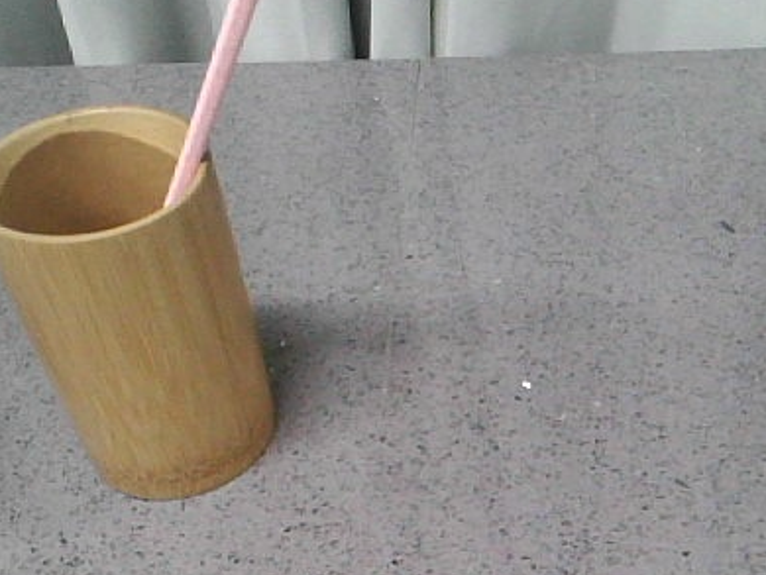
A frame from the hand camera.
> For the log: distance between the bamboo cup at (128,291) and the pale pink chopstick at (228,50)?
80 mm
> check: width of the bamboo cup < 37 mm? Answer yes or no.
no
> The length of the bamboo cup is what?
146 mm
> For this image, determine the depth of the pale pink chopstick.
292 mm
